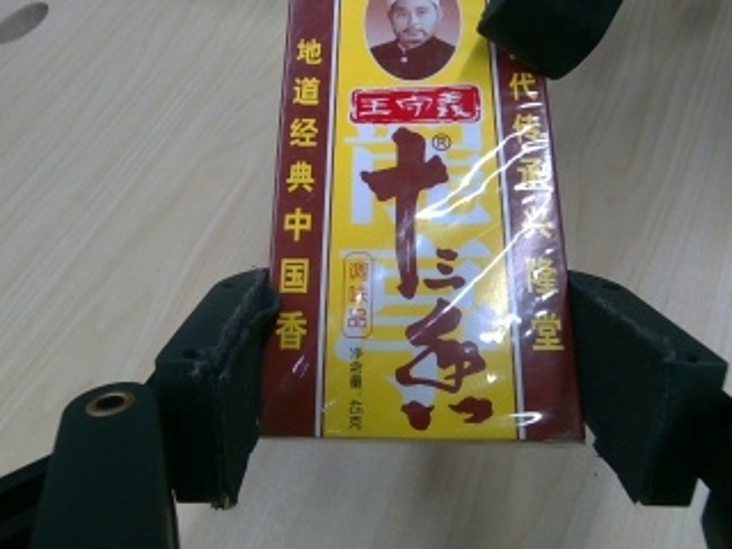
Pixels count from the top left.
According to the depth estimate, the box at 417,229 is 89 millimeters from the camera.
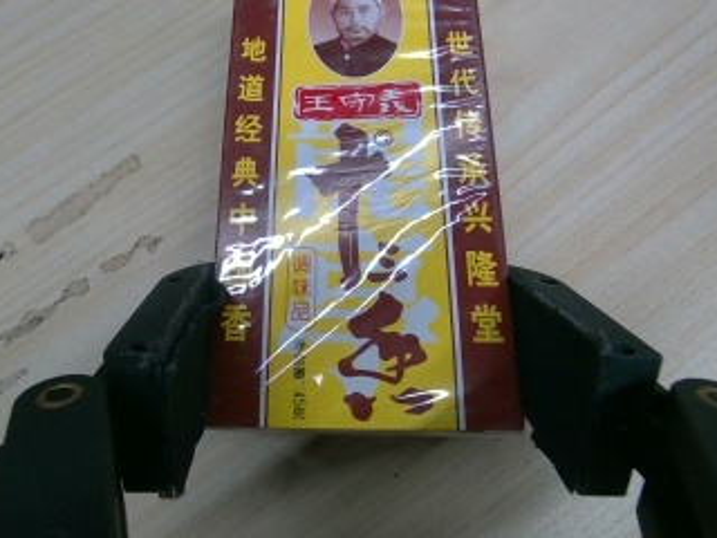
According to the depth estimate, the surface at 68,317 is 128 millimeters from the camera.
